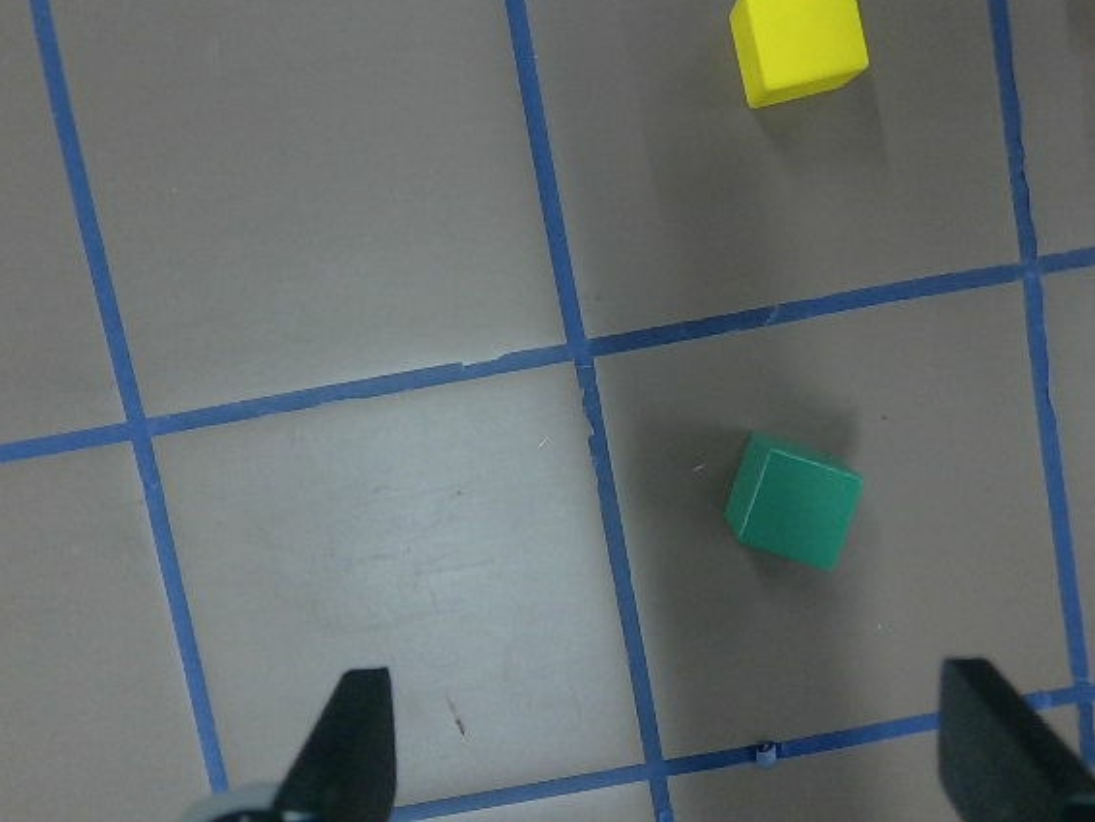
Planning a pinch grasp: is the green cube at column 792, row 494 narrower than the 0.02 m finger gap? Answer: No.
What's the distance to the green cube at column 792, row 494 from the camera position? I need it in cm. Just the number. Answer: 43.2
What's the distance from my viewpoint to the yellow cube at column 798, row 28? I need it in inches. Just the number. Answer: 16.2
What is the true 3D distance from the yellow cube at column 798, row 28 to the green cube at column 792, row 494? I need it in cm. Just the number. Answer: 21.9
